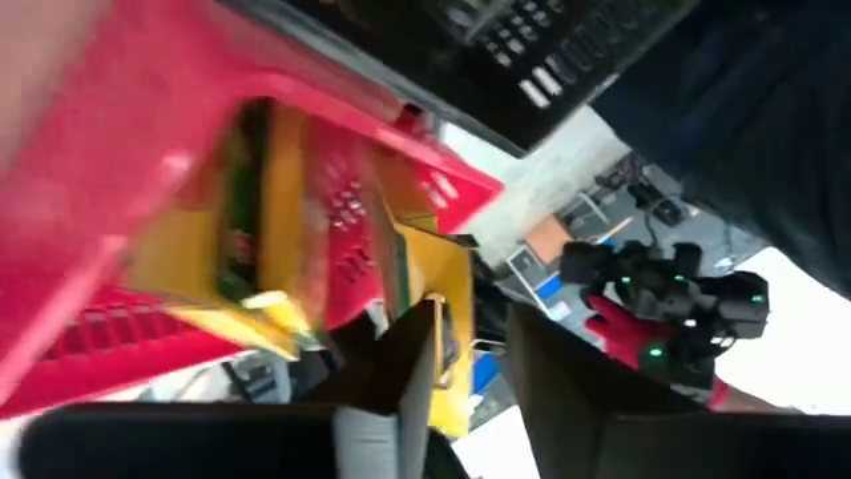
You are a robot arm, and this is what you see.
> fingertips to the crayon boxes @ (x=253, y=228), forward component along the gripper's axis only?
~0.2 in
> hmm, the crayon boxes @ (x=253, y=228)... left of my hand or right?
left
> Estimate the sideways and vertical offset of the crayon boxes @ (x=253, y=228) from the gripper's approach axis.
2.1 in left, 0.9 in up
